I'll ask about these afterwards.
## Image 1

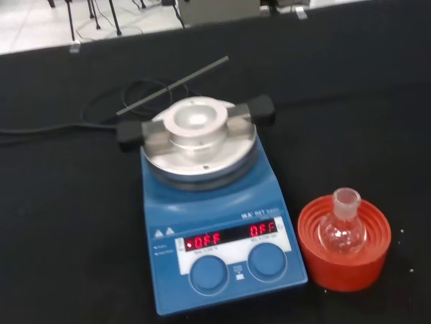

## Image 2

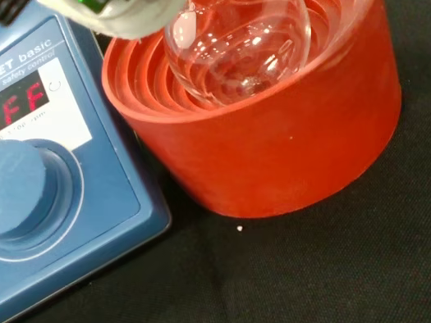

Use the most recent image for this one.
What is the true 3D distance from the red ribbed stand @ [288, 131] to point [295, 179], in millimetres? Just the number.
20
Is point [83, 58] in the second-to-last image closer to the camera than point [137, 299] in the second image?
no
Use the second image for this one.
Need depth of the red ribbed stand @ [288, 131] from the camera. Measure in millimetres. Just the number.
139
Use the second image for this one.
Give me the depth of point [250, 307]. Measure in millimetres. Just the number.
147
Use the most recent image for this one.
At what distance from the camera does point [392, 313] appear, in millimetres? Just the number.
130
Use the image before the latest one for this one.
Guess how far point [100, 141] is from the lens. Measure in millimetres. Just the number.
680
